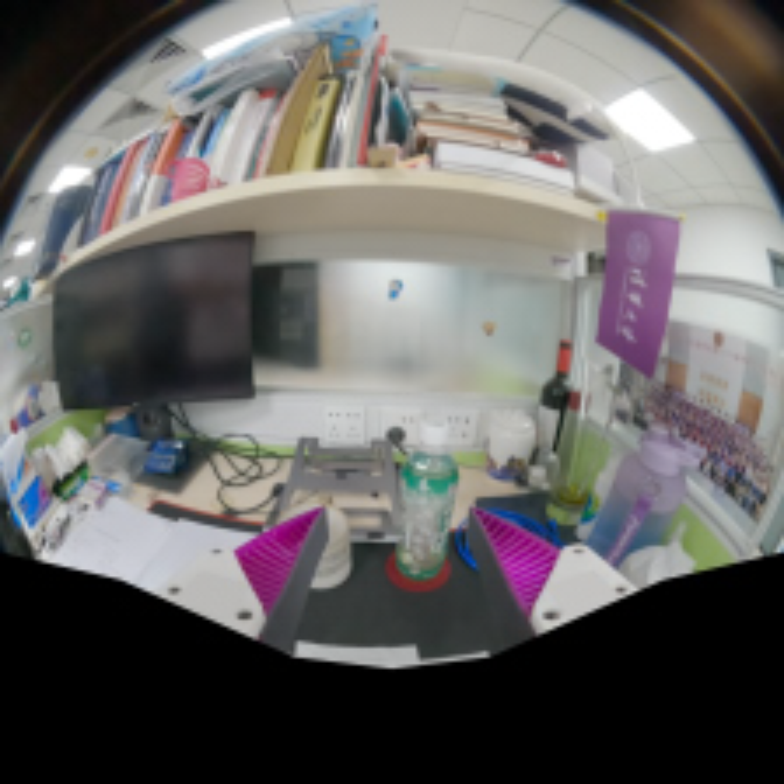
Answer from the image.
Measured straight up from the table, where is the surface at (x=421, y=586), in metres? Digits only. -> 0.000
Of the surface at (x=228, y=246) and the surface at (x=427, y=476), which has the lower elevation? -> surface at (x=427, y=476)
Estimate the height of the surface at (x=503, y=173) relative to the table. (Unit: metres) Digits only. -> 0.500
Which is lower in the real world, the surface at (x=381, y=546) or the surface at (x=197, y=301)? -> surface at (x=381, y=546)
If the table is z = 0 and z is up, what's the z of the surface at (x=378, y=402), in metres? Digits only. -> 0.132
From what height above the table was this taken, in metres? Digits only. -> 0.335
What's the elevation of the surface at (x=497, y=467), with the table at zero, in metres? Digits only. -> 0.038
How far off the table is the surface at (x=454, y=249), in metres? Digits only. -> 0.433
